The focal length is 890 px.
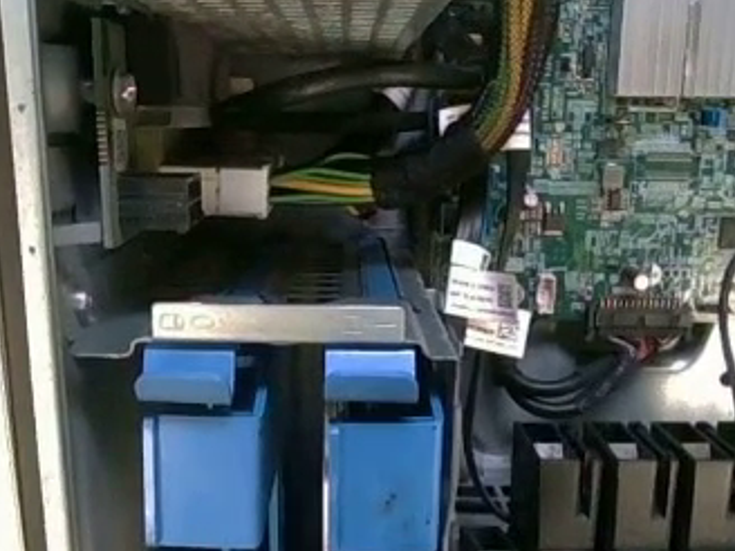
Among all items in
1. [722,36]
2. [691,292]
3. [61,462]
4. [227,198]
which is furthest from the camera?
[691,292]

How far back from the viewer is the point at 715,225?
0.296 m

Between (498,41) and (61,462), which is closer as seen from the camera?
(61,462)

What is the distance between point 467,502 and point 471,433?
1.02 inches

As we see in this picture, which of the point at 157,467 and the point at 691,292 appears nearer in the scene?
the point at 157,467

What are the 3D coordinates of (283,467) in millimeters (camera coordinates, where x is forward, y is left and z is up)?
(203, 20, -45)

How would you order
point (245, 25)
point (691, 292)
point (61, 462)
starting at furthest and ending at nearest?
point (691, 292)
point (245, 25)
point (61, 462)

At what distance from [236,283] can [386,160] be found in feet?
0.201

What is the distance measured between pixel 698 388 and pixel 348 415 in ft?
0.657

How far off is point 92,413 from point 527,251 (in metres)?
0.175

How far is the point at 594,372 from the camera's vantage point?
0.293 metres

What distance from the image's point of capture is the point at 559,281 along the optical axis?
298 mm

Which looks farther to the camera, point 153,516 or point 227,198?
point 227,198

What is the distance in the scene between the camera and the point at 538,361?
1.014 feet

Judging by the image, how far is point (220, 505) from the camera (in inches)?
6.35

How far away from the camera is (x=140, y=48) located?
0.171m

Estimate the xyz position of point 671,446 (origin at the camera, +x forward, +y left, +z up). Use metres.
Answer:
(0.241, -0.084, -0.048)

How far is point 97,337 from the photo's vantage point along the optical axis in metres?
0.160

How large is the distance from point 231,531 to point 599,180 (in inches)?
7.19

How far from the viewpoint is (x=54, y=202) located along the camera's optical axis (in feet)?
0.483

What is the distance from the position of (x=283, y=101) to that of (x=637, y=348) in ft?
0.506

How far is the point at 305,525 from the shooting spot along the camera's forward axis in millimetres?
214

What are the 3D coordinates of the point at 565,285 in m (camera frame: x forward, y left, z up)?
(0.299, -0.067, -0.004)
